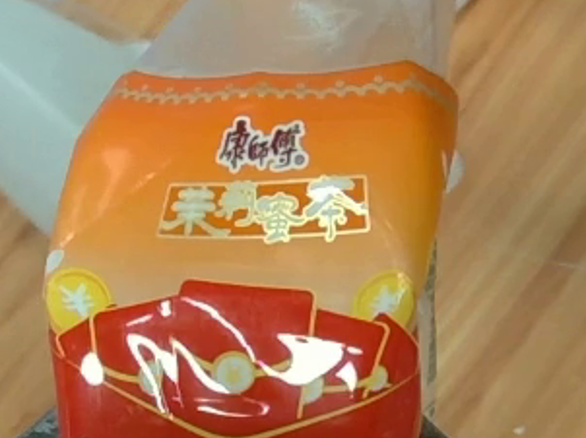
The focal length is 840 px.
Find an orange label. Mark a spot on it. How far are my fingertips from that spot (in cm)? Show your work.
Where the fingertips would meet: pixel (240, 387), depth: about 14.9 cm
Orange label: pixel (253, 192), depth: about 10.2 cm
Forward = object depth - fingertip depth = 10.2 - 14.9 = -4.7 cm
Right of the fingertips: about 0.2 cm
Down from the fingertips: about -2.9 cm
Straight-line distance = sqrt(forward^2 + right^2 + down^2) = sqrt((-4.7)^2 + 0.2^2 + (-2.9)^2) = 5.5 cm
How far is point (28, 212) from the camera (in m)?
0.44
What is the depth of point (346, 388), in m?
0.09
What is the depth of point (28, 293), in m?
0.53
